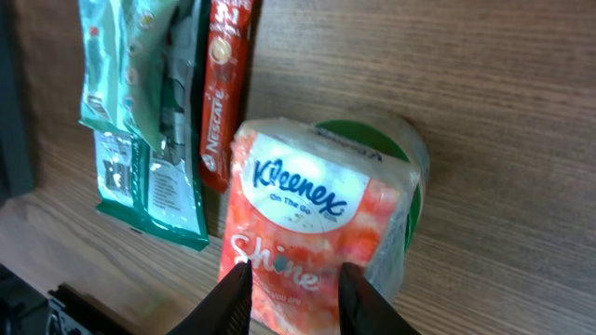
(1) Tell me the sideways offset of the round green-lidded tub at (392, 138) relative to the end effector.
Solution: 1.5 inches right
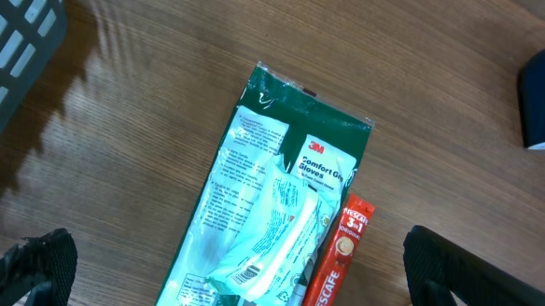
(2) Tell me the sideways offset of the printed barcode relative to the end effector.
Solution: 0.1 inches right
